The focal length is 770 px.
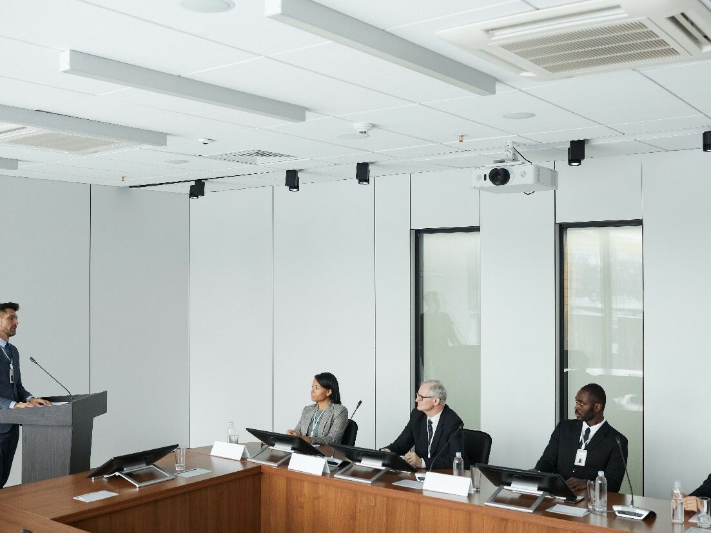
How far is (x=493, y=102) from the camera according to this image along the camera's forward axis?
4.41m

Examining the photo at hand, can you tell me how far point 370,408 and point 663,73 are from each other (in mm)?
4715

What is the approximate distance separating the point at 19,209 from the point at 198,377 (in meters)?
2.81

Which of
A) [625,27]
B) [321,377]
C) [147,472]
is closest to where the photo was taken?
[625,27]

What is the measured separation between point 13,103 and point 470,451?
12.3ft

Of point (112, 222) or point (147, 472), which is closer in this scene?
point (147, 472)

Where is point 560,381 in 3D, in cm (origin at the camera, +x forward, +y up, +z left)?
(660, -99, -176)

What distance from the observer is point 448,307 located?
7336mm

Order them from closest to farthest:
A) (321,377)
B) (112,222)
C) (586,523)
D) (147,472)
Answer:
1. (586,523)
2. (147,472)
3. (321,377)
4. (112,222)

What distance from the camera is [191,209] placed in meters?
9.33

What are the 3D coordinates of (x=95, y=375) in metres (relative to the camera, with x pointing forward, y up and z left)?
(8.42, -1.18, 2.81)

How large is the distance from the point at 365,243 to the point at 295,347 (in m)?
1.42

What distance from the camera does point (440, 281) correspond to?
24.3 feet

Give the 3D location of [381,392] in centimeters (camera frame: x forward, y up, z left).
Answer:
(756, -123, -25)

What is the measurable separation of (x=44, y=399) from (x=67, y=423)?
32 cm

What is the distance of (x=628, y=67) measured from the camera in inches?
138

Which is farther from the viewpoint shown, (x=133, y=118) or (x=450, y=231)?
(x=450, y=231)

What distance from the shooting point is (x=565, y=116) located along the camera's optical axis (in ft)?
15.7

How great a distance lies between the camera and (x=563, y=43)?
320 centimetres

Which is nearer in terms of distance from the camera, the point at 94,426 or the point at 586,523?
the point at 586,523

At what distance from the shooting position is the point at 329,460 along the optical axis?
5102 mm

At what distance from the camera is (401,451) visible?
5815mm

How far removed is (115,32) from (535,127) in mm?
2878
